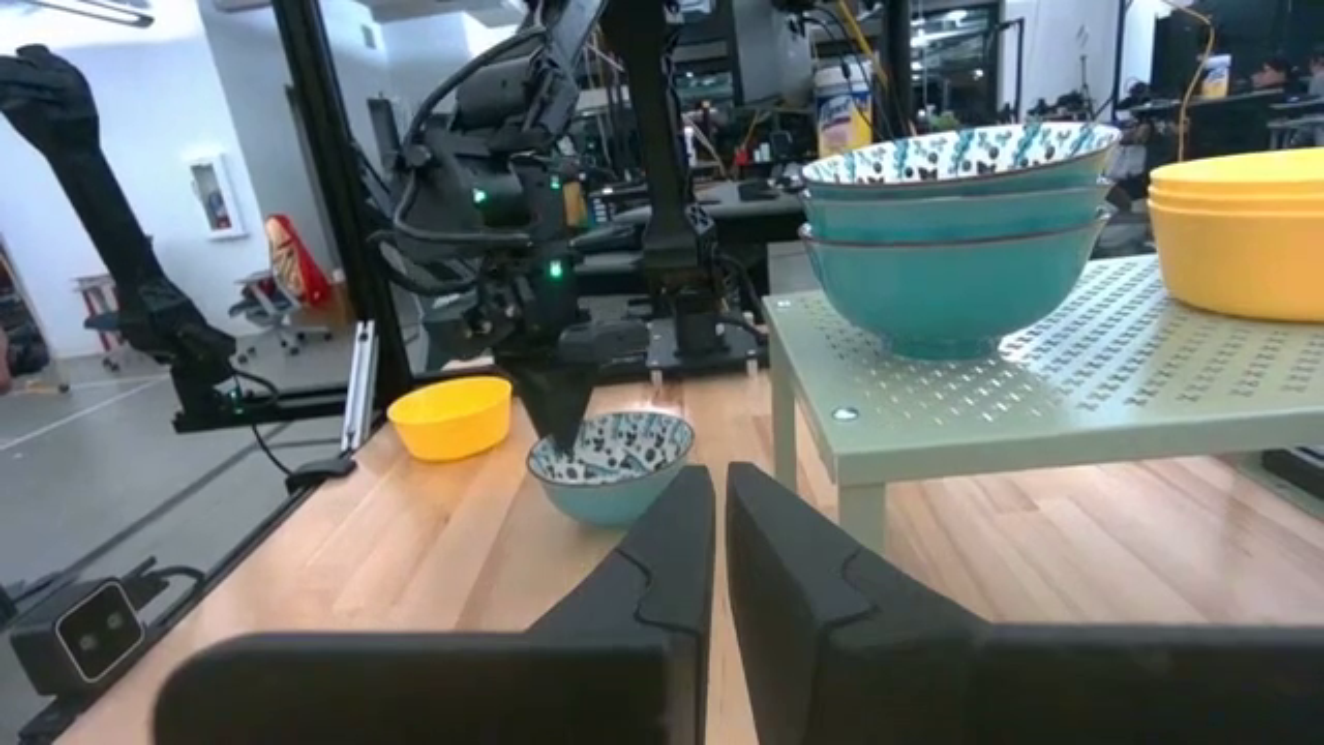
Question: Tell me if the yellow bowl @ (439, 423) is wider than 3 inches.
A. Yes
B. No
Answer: A. Yes

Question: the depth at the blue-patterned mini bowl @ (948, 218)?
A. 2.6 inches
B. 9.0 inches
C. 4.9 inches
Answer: B. 9.0 inches

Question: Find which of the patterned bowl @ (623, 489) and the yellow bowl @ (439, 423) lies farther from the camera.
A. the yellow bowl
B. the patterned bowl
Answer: A. the yellow bowl

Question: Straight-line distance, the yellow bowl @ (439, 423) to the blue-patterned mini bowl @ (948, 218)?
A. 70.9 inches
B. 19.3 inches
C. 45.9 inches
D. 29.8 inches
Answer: B. 19.3 inches

